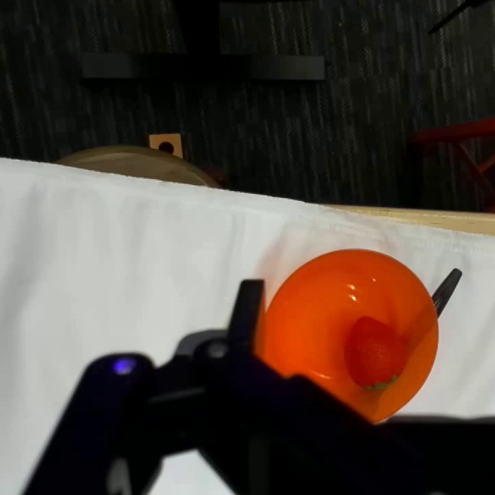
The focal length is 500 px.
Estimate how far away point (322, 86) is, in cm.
136.8
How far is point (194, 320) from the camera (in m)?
0.357
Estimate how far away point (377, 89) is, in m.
1.408
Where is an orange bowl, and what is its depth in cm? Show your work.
Pixel: (306, 319)
Edges: (280, 286), (432, 366)
Size in the image = √((432 - 280)² + (366 - 286)²) = 172 px
Physical size ≈ 11.7 cm
Depth = focal length × physical size / size in the image = 500 × 11.7 / 172 = 34.0 cm
